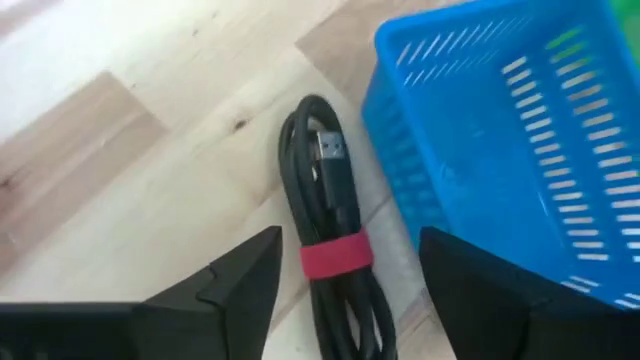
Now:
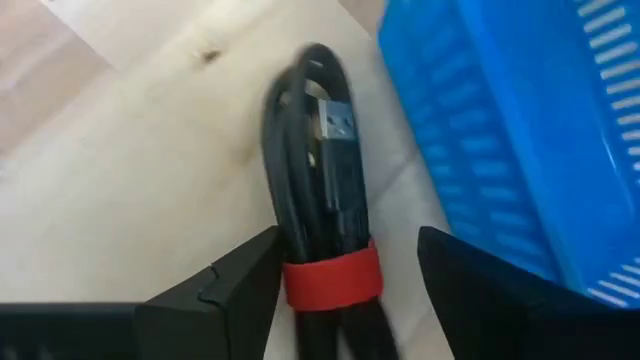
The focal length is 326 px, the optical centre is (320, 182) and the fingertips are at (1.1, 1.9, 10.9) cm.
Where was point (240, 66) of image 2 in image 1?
[261, 131]
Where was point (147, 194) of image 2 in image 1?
[189, 224]
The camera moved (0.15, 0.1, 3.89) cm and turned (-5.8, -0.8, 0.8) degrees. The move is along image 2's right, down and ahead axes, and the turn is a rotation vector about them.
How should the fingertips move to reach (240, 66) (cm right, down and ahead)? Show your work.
Same point in image 1: (261, 131)
Lens distortion: small
Without the rotation = (261, 131) rotated by (5.8, 0.8, -0.8) degrees = (264, 98)
Shift in y = 98 - 66 = 32 px
Pixels from centre = 98 - 182 = -84 px
Depth = (focal length * move down - pixels from centre * move ahead) / shift = (326 * 0.1 - (-84) * 3.89) / 32 = (32.6 - (-326.76)) / 32 = 359.36 / 32 = 11.2 cm
Right of the camera = (x - centre x) * depth / focal length = (240 - 320) * 11.2 / 326 = -2.7 cm
Down from the camera = (y - centre y) * depth / focal length = (66 - 182) * 11.2 / 326 = -4.0 cm
From the fingertips = (right, down, depth) - fingertips = (-2.7, -4.0, 11.2) - (1.1, 1.9, 10.9) = (-3.8, -5.9, 0.3) cm
Is that point where the fingertips would close? no
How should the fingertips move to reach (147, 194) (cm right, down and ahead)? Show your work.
Same point in image 1: (189, 224)
Lens distortion: small
Without the rotation = (189, 224) rotated by (5.8, 0.8, -0.8) degrees = (196, 192)
Shift in x = 196 - 147 = 49 px
Pixels from centre = 196 - 320 = -124 px
Depth = (focal length * move right - pixels from centre * move ahead) / shift = (326 * 0.15 - (-124) * 3.89) / 49 = (48.9 - (-482.36)) / 49 = 531.26 / 49 = 10.8 cm
Right of the camera = (x - centre x) * depth / focal length = (147 - 320) * 10.8 / 326 = -5.7 cm
Down from the camera = (y - centre y) * depth / focal length = (194 - 182) * 10.8 / 326 = 0.4 cm
From the fingertips = (right, down, depth) - fingertips = (-5.7, 0.4, 10.8) - (1.1, 1.9, 10.9) = (-6.8, -1.5, -0.1) cm
Is that point where the fingertips would close? no
